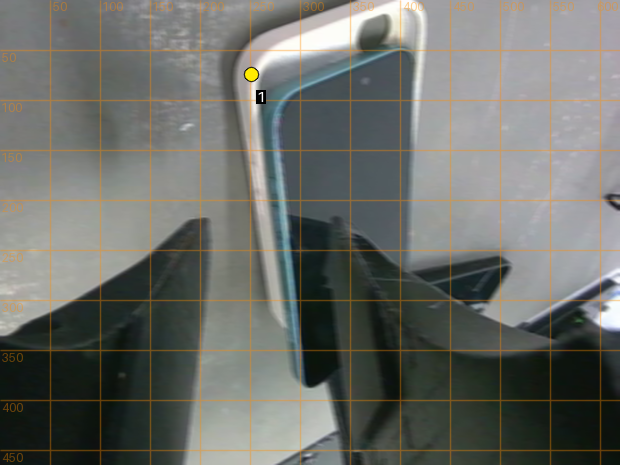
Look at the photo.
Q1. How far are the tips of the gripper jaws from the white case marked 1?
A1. 0.050 m

